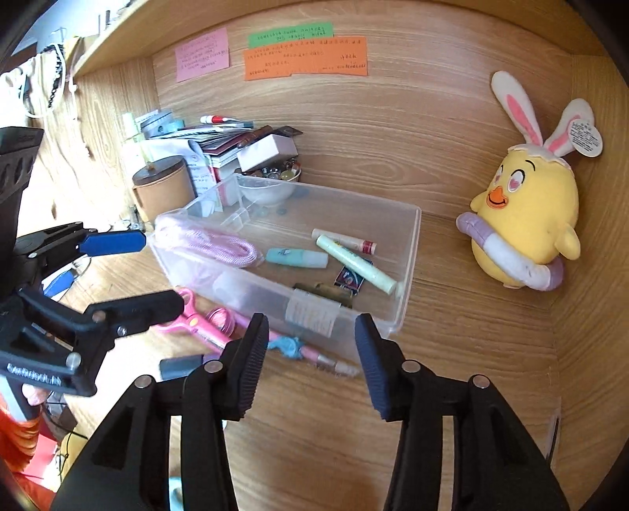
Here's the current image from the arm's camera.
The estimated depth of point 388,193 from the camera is 15 inches.
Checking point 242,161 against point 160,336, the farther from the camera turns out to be point 242,161.
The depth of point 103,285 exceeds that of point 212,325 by 3 inches.
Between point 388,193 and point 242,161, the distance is 9 inches.
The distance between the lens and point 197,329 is 8 inches.
